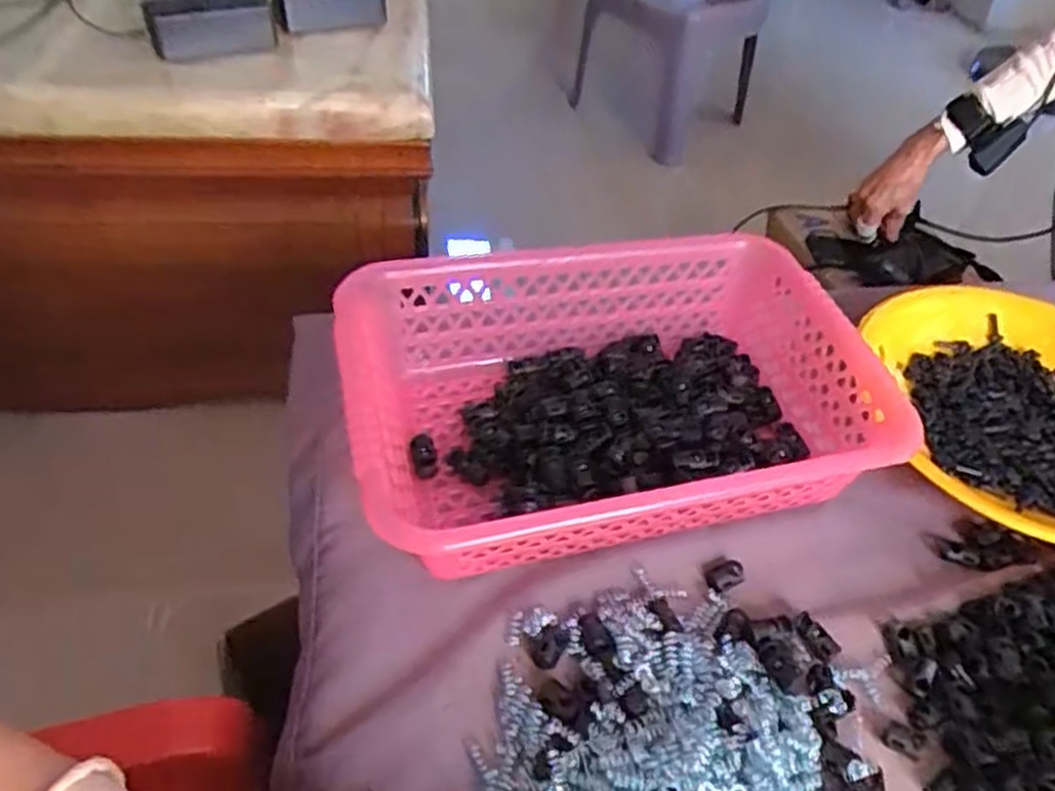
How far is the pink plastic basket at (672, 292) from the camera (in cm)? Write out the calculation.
Edges: (355, 481), (888, 369)
Actual span ≈ 33.2 cm
Span in the image = √((888 - 355)² + (481 - 369)²) = 545 px
Focal length ≈ 810 px
Depth = focal length × actual span / span in the image = 810 × 33.2 / 545 = 49.3 cm
